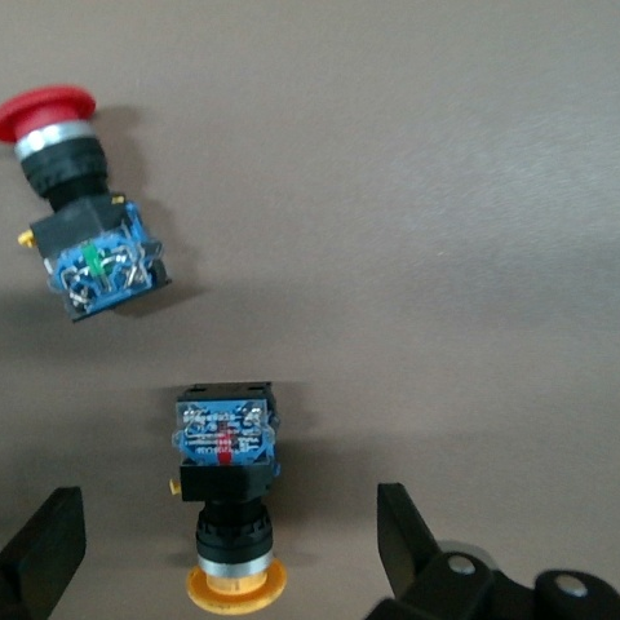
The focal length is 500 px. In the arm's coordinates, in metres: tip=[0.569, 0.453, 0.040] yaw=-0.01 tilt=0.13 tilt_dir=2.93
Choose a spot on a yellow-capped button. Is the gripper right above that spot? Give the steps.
Yellow-capped button: pixel (226, 497)
Where the gripper would land: (238, 474)
Error right in the picture ≈ -0.005 m
Error up in the picture ≈ -0.009 m
Picture right, in the arm's axes = (cos(yaw), sin(yaw)) = (cos(-0.01), sin(-0.01)) = (1.000, -0.010)
Picture up, in the arm's axes = (-sin(yaw), cos(yaw)) = (0.010, 1.000)
Move = error right · picture right + error up · picture up = -0.005 · (1.000, -0.010) + (-0.009) · (0.010, 1.000) = (-0.005, -0.009) m
Goal = tip + move = (0.569, 0.453) + (-0.005, -0.009) = (0.564, 0.444) m
Length of the move = √((-0.005)² + (-0.009)²) = 0.010 m
Lined up (within 0.02 m)? 0.010 < 0.02, so yes
